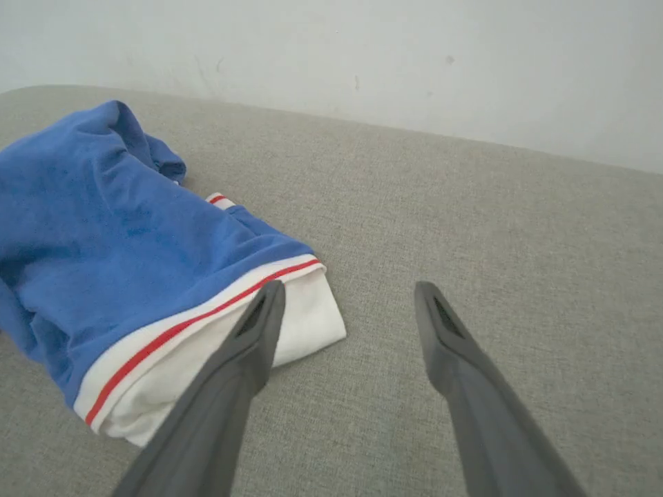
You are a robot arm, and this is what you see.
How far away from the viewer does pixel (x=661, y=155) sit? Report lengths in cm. 41.7 cm
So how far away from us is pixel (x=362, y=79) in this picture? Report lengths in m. 0.499 m
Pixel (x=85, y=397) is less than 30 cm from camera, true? yes
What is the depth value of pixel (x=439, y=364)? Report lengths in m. 0.084 m
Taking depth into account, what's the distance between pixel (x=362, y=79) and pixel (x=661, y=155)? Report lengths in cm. 41.7 cm
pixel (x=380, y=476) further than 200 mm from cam no
